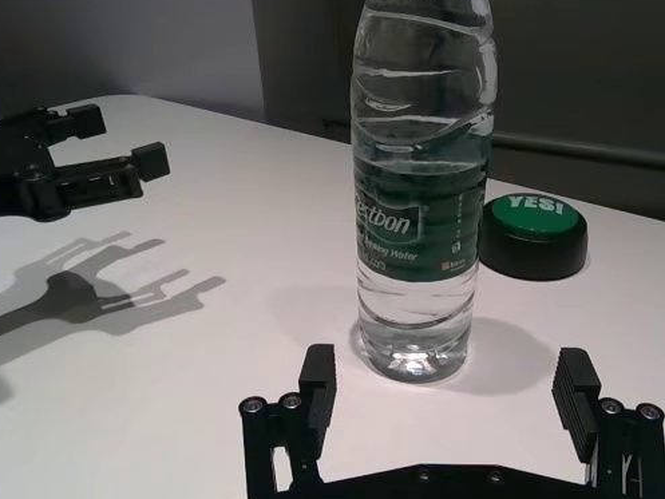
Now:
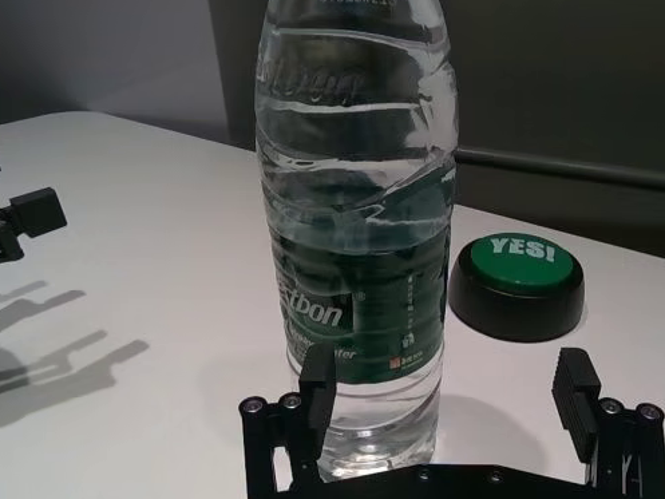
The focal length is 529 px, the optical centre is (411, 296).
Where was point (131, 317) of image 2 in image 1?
[206, 259]
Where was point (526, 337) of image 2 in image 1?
[538, 276]
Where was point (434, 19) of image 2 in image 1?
[484, 9]
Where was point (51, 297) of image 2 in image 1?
[137, 244]
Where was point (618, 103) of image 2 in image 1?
[623, 92]
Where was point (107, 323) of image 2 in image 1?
[188, 263]
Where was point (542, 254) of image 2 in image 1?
[552, 208]
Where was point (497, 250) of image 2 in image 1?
[514, 205]
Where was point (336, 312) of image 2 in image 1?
[406, 222]
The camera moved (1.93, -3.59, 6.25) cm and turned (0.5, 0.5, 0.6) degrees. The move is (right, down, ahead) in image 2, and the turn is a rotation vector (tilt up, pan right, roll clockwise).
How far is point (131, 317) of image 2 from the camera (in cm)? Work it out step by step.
Match in image 1: (206, 259)
Lens distortion: small
Corrected for the turn = (206, 259) rotated by (-0.5, -0.5, -0.6) degrees = (200, 266)
Parallax in x = 200 - 131 = 69 px
Pixels from centre = 200 - 411 = -211 px
Depth = (focal length * move right - pixels from centre * move ahead) / parallax = (529 * 1.93 - (-211) * 6.25) / 69 = (1020.97 - (-1318.75)) / 69 = 2339.72 / 69 = 33.9 cm
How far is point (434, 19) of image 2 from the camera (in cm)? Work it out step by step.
Match in image 1: (484, 9)
Lens distortion: small
Corrected for the turn = (484, 9) rotated by (-0.5, -0.5, -0.6) degrees = (476, 15)
Parallax in x = 476 - 434 = 42 px
Pixels from centre = 476 - 411 = 65 px
Depth = (focal length * move right - pixels from centre * move ahead) / parallax = (529 * 1.93 - 65 * 6.25) / 42 = (1020.97 - 406.25) / 42 = 614.72 / 42 = 14.6 cm
